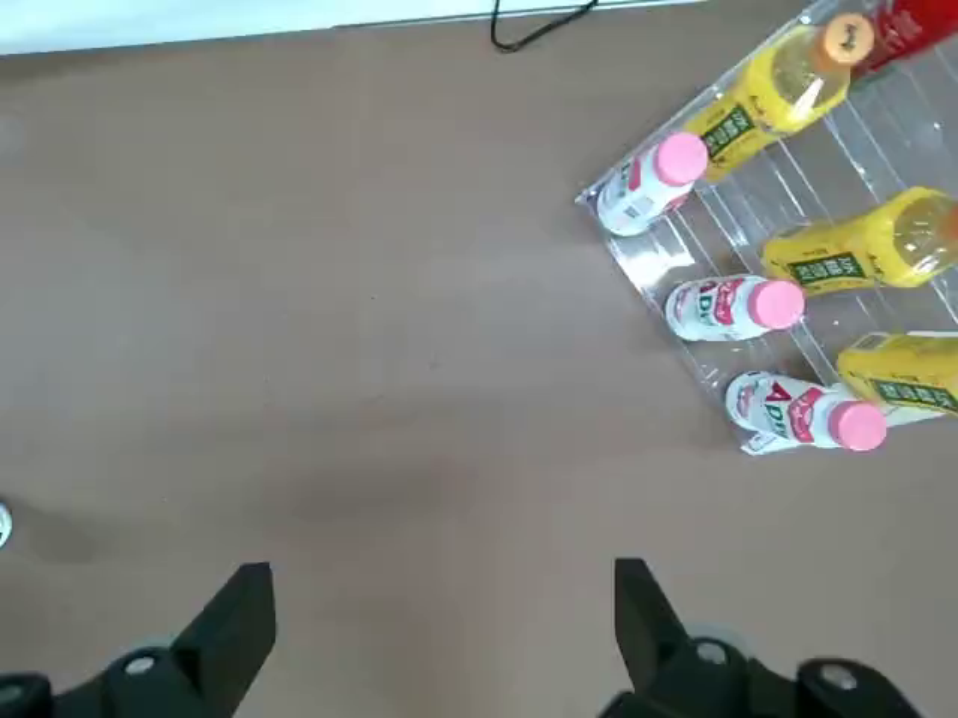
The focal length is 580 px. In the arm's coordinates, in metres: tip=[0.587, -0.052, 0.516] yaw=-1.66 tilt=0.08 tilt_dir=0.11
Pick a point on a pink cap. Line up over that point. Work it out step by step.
Pink cap: at (680, 156)
Where the gripper would land: (482, 392)
Offset right in the image ~ 0.159 m
Offset up in the image ~ 0.203 m
Image right, in the arm's axes = (cos(yaw), sin(yaw)) = (cos(-1.66), sin(-1.66)) = (-0.089, -0.996)
Image up, in the arm's axes = (-sin(yaw), cos(yaw)) = (0.996, -0.089)
Move = offset right * image right + offset up * image up = 0.159 * (-0.089, -0.996) + 0.203 * (0.996, -0.089) = (0.188, -0.176) m
Target = tip + move = (0.587, -0.052) + (0.188, -0.176) = (0.775, -0.228) m
Length of the move = sqrt(0.188**2 + (-0.176)**2) = 0.258 m
Already lined up (within 0.02 m)? 0.258 >= 0.02, so no
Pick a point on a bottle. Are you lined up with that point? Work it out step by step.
Bottle: at (746, 305)
Where the gripper would land: (482, 392)
Offset right in the image ~ 0.221 m
Offset up in the image ~ 0.088 m
Image right, in the arm's axes = (cos(yaw), sin(yaw)) = (cos(-1.66), sin(-1.66)) = (-0.089, -0.996)
Image up, in the arm's axes = (-sin(yaw), cos(yaw)) = (0.996, -0.089)
Move = offset right * image right + offset up * image up = 0.221 * (-0.089, -0.996) + 0.088 * (0.996, -0.089) = (0.068, -0.228) m
Target = tip + move = (0.587, -0.052) + (0.068, -0.228) = (0.655, -0.280) m
Length of the move = sqrt(0.068**2 + (-0.228)**2) = 0.238 m
Lined up (within 0.02 m)? 0.238 >= 0.02, so no
